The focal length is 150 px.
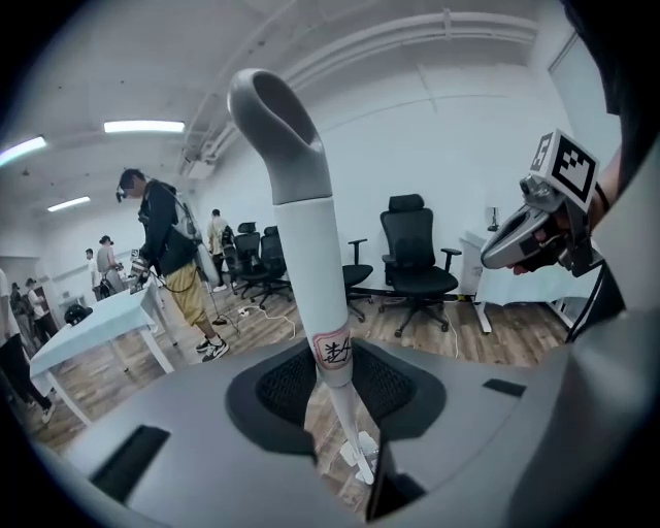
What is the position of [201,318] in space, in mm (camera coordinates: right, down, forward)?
(-1059, 455, 1008)

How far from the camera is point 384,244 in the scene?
5.607 feet

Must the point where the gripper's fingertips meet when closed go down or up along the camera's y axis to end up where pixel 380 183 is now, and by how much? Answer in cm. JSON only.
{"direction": "up", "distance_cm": 91.5}

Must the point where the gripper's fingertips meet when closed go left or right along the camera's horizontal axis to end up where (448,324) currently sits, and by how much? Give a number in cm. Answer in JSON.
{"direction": "right", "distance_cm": 95.3}

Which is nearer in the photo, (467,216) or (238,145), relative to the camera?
(467,216)

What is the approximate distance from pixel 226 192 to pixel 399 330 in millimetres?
4200

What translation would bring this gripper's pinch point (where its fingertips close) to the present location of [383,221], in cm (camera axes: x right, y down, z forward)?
(49.2, -45.6, 134.7)

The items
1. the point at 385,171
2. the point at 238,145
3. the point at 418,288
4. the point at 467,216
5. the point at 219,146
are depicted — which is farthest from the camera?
the point at 238,145

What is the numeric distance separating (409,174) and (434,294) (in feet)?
3.91

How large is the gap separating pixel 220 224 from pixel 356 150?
8.905 feet

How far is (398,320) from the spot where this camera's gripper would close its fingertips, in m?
1.49

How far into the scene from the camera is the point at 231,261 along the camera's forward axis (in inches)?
95.29

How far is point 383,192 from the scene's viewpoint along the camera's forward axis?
5.112ft

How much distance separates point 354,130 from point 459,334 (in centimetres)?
232.7

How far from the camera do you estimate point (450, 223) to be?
4.274ft

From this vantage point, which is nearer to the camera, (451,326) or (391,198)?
(451,326)

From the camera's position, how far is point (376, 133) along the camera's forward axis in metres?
1.39

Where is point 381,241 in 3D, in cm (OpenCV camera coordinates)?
(55.8, -23.3, 172.0)

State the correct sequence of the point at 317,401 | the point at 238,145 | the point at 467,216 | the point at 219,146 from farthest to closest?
the point at 238,145, the point at 219,146, the point at 467,216, the point at 317,401

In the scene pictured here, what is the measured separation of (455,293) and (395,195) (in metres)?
1.24

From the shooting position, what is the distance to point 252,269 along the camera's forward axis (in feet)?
7.56

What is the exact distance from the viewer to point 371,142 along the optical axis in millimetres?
1447

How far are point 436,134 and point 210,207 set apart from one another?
513.7 centimetres

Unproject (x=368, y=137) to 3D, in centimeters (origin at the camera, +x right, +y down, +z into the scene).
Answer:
(40.9, -139.4, 144.4)

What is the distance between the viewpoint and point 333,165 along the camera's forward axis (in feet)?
5.70

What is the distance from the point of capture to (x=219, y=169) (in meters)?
3.05

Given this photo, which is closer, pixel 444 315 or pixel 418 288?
pixel 418 288
